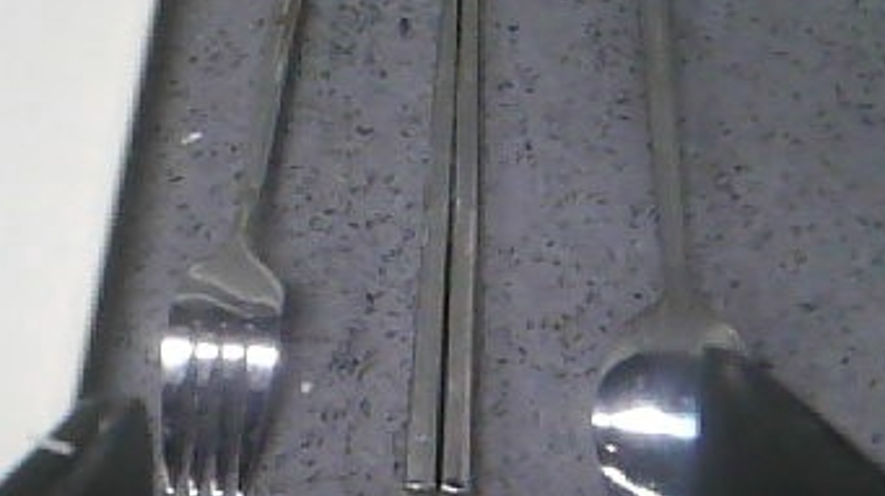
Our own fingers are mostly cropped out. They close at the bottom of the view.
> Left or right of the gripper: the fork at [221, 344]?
left
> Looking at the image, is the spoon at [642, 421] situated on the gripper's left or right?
right
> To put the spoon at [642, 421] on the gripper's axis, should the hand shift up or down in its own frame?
down
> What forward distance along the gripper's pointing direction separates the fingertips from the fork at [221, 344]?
14.8 cm
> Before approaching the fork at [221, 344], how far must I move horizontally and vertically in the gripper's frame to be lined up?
left 4.5 cm, then down 7.0 cm
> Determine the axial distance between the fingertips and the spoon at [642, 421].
13.4 cm
